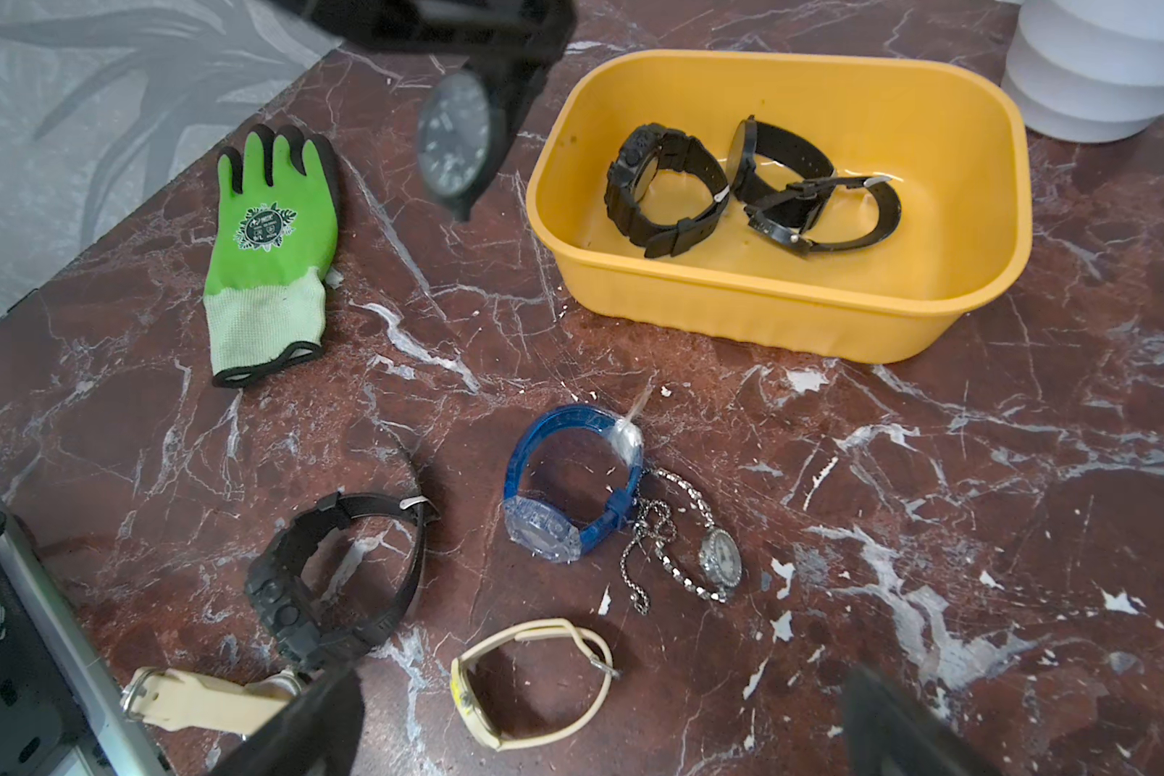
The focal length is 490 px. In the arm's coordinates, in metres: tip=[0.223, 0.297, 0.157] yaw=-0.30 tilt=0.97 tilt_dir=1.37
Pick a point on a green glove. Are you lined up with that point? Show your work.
Green glove: pixel (278, 190)
Spot straight below the gripper: (649, 693)
Offset right in the picture ≈ -0.273 m
Offset up in the picture ≈ 0.321 m
Picture right, in the arm's axes = (cos(yaw), sin(yaw)) = (cos(-0.30), sin(-0.30)) = (0.955, -0.296)
Picture up, in the arm's axes = (-sin(yaw), cos(yaw)) = (0.296, 0.955)
Move = offset right · picture right + offset up · picture up = -0.273 · (0.955, -0.296) + 0.321 · (0.296, 0.955) = (-0.166, 0.387) m
Goal = tip + move = (0.223, 0.297) + (-0.166, 0.387) = (0.057, 0.684) m
Length of the move = √((-0.166)² + 0.387²) = 0.421 m
Lined up (within 0.02 m)? 0.421 ≥ 0.02, so no
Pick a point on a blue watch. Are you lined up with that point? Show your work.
Blue watch: pixel (539, 524)
Spot straight below the gripper: (649, 693)
Offset right in the picture ≈ -0.046 m
Offset up in the picture ≈ 0.063 m
Picture right, in the arm's axes = (cos(yaw), sin(yaw)) = (cos(-0.30), sin(-0.30)) = (0.955, -0.296)
Picture up, in the arm's axes = (-sin(yaw), cos(yaw)) = (0.296, 0.955)
Move = offset right · picture right + offset up · picture up = -0.046 · (0.955, -0.296) + 0.063 · (0.296, 0.955) = (-0.025, 0.074) m
Goal = tip + move = (0.223, 0.297) + (-0.025, 0.074) = (0.198, 0.371) m
Length of the move = √((-0.025)² + 0.074²) = 0.078 m
Lined up (within 0.02 m)? 0.078 ≥ 0.02, so no
